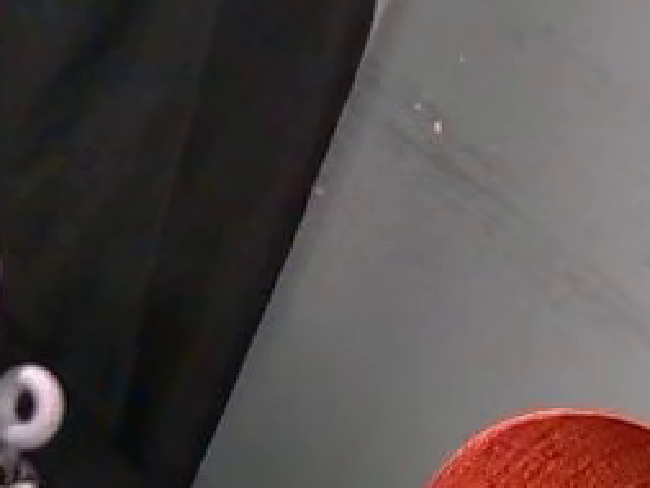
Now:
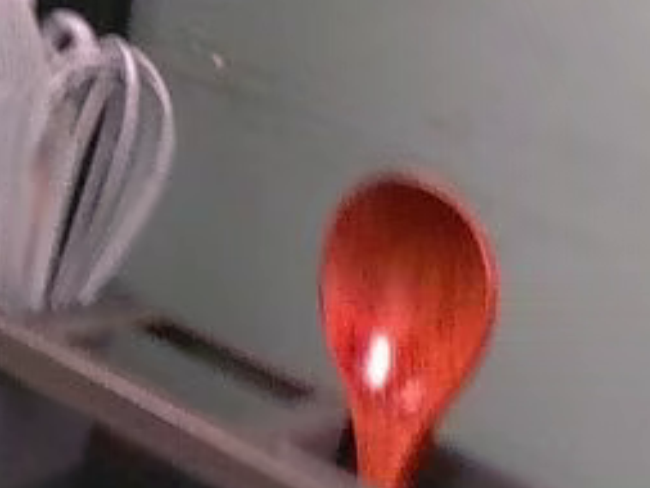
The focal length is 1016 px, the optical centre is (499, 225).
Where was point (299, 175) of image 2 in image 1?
[493, 277]
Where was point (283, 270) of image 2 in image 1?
[455, 372]
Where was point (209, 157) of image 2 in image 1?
[407, 227]
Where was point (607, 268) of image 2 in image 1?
out of view
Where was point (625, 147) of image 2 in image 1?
out of view
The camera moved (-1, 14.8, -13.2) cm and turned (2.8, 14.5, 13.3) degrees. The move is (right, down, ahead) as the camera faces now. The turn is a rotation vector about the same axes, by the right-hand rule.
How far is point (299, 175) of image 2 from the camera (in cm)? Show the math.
Match in image 1: (493, 277)
Lens distortion: small
Without the rotation = (493, 277) rotated by (-2.8, -14.5, -13.3) degrees = (250, 360)
Parallax in y = 360 - 175 = 185 px
Pixels from centre = 360 - 225 = 135 px
Depth = (focal length × move down - pixels from centre × move ahead) / parallax = (1016 × 14.8 - 135 × (-13.2)) / 185 = (15036.8 - (-1782)) / 185 = 16818.8 / 185 = 90.9 cm
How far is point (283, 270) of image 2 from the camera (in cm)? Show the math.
Match in image 1: (455, 372)
Lens distortion: small
Without the rotation = (455, 372) rotated by (-2.8, -14.5, -13.3) degrees = (233, 467)
Parallax in y = 467 - 270 = 197 px
Pixels from centre = 467 - 225 = 242 px
Depth = (focal length × move down - pixels from centre × move ahead) / parallax = (1016 × 14.8 - 242 × (-13.2)) / 197 = (15036.8 - (-3194.4)) / 197 = 18231.2 / 197 = 92.5 cm
